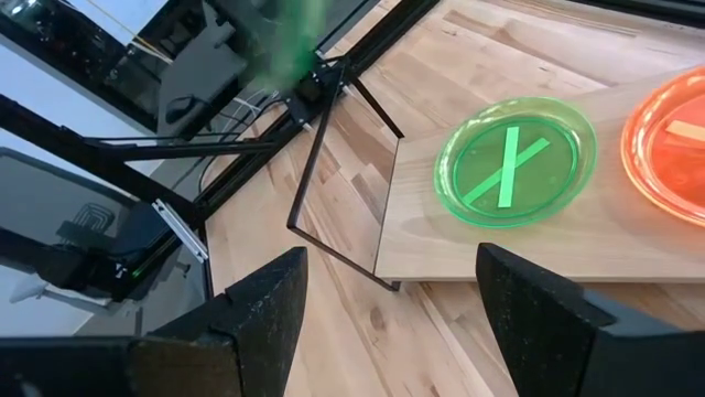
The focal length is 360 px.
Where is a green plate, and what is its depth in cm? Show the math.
Position in the image: (514, 163)
Endpoints: (441, 201), (590, 126)
Size in pixels = sqrt((590 - 441)^2 + (201 - 126)^2) = 167 px
True size: about 16.1 cm
Depth = focal length * true size / size in pixels = 360 * 16.1 / 167 = 34.7 cm
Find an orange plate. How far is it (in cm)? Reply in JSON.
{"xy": [662, 154], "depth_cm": 29.6}
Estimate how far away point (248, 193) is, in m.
0.737
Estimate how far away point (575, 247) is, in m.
0.301
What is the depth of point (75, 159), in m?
0.600
